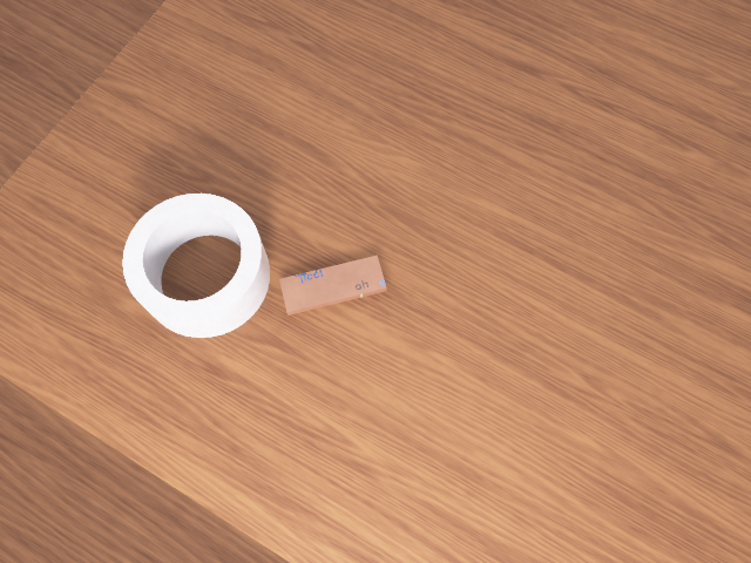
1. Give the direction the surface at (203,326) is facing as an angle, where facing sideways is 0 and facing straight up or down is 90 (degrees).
0°
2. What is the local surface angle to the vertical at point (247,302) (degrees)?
0°
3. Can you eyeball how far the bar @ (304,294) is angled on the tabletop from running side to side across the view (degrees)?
15°
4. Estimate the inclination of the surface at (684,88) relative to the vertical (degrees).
90°
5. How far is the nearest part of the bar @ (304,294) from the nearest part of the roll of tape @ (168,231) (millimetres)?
9 millimetres
